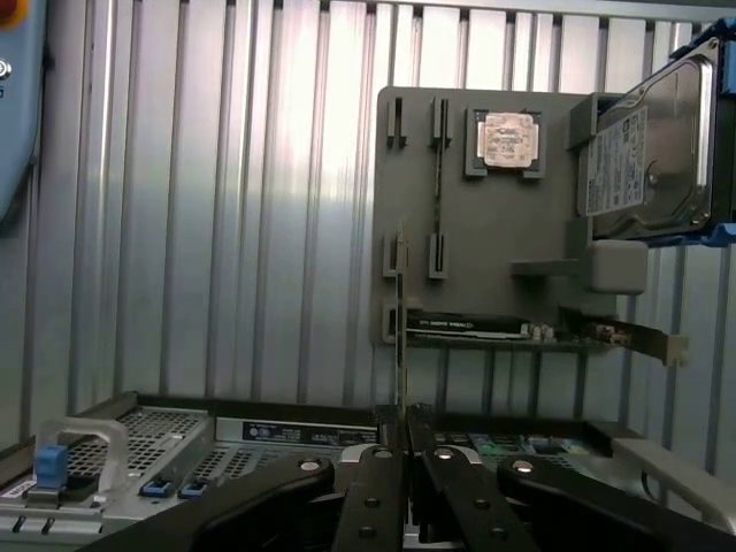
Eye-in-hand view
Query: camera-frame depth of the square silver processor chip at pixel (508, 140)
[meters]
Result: 0.362
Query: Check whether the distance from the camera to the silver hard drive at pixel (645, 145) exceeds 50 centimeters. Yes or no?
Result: No.
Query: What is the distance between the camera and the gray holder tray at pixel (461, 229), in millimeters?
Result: 375
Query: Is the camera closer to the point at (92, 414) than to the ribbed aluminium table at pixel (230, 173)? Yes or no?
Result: Yes.
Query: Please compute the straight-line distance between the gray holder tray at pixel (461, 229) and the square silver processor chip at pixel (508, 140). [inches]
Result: 3.1
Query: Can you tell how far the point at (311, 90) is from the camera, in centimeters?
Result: 38.2
